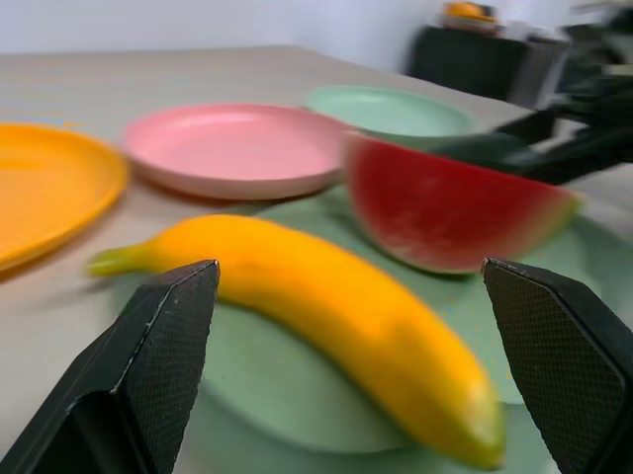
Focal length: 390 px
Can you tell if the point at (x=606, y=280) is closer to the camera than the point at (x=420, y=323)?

No

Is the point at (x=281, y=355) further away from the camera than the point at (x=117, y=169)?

No

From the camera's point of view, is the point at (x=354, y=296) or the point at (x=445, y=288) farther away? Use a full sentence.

Between the point at (x=354, y=296) and the point at (x=445, y=288), the one that lies farther from the camera is the point at (x=445, y=288).

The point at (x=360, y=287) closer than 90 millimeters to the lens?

No

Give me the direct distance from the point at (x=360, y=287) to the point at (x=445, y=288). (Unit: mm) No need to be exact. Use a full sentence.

The point at (x=360, y=287) and the point at (x=445, y=288) sit about 78 millimeters from each other.

